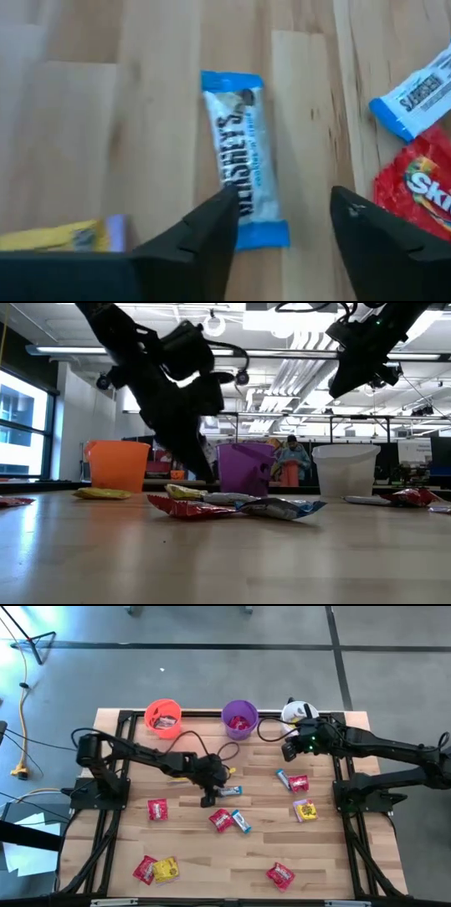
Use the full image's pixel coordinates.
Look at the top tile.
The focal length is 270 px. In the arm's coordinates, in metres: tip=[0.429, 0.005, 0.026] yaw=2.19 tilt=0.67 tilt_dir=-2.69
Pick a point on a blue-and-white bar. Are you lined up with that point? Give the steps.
Blue-and-white bar: at (243, 163)
Going straight down, the gripper lands at: (279, 206)
Gap right in the picture ≈ -0.018 m
Gap up in the picture ≈ 0.019 m
Picture right, in the arm's axes = (cos(yaw), sin(yaw)) = (cos(2.19), sin(2.19)) = (-0.580, 0.814)
Picture up, in the arm's axes = (-sin(yaw), cos(yaw)) = (-0.814, -0.580)
Move = gap right × picture right + gap up × picture up = -0.018 × (-0.580, 0.814) + 0.019 × (-0.814, -0.580) = (-0.005, -0.026) m
Target = tip + move = (0.429, 0.005) + (-0.005, -0.026) = (0.424, -0.021) m
Length of the move = √((-0.005)² + (-0.026)²) = 0.026 m
Lined up (within 0.02 m)? 0.026 ≥ 0.02, so no
